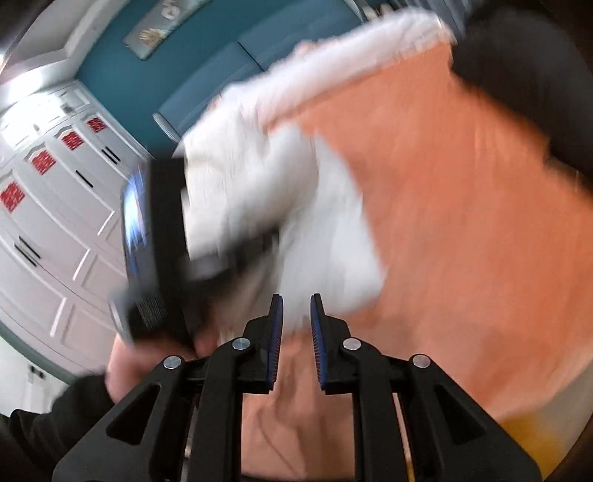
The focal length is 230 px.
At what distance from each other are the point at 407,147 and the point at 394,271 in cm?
20.7

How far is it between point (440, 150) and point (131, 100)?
8.196ft

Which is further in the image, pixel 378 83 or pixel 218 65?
pixel 218 65

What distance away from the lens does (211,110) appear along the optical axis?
140.2cm

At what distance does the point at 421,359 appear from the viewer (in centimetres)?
6.4

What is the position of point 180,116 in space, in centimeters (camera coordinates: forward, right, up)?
(158.8, -100.7, 107.4)

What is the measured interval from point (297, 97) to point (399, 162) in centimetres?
68.9

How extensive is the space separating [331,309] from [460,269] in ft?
0.41

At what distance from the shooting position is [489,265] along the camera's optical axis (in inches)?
5.39

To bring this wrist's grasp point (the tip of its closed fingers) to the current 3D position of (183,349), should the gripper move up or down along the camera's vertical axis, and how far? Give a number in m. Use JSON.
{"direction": "down", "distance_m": 0.038}

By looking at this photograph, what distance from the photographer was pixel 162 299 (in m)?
0.11

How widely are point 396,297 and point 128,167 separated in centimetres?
232.3

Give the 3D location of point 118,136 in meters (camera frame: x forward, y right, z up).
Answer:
(1.581, -1.780, 1.040)

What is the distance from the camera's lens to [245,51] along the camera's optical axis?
4.285 ft

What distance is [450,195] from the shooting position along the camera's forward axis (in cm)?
19.8

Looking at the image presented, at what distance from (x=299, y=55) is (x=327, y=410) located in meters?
1.63

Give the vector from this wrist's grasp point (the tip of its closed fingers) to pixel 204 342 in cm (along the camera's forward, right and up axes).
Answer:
(1.6, -6.8, -3.8)

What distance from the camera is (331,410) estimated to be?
0.15 metres

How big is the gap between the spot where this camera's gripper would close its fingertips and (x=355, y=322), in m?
0.10

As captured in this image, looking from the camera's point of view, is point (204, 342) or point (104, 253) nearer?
point (204, 342)

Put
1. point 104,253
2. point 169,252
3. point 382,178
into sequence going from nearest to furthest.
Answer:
point 169,252
point 382,178
point 104,253

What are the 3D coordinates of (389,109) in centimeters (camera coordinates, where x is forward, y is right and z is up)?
(39.9, 19.7, 27.7)

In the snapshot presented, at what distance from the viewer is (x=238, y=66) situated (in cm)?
137.3

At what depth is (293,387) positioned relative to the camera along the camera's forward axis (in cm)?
19.0

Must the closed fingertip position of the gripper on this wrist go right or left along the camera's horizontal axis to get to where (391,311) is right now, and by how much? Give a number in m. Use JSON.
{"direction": "right", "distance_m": 0.081}

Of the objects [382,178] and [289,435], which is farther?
[382,178]

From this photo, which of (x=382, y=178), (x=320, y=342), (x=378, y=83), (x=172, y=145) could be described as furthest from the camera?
(x=172, y=145)
